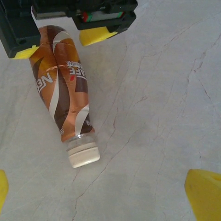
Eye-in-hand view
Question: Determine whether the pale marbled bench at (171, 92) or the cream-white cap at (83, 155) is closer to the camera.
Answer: the cream-white cap

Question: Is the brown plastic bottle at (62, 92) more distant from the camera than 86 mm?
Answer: yes

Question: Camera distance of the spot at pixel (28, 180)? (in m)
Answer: roughly 0.201 m

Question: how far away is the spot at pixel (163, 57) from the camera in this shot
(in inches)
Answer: roughly 10.2 in

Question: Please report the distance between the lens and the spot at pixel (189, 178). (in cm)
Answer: roughly 9.5 cm

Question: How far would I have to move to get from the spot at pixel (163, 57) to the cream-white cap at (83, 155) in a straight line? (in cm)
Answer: roughly 17.6 cm

